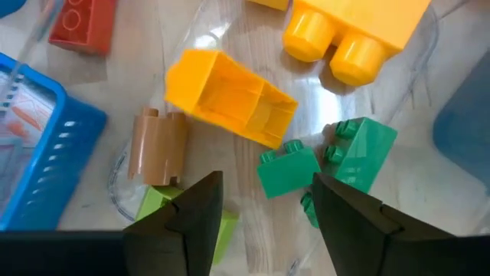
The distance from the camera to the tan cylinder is 14.8 centimeters.
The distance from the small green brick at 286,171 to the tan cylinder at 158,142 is 7.7 centimeters.
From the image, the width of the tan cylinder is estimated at 3.1 centimeters.
